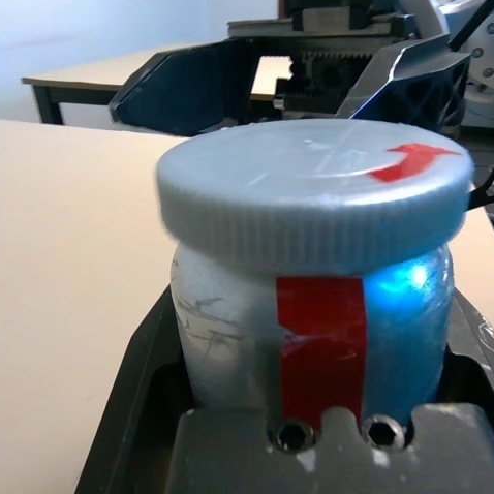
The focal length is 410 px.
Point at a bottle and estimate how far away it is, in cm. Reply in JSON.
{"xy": [321, 340], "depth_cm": 7.4}
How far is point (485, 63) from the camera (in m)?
0.22
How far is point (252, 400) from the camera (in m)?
0.08
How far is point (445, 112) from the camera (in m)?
0.14
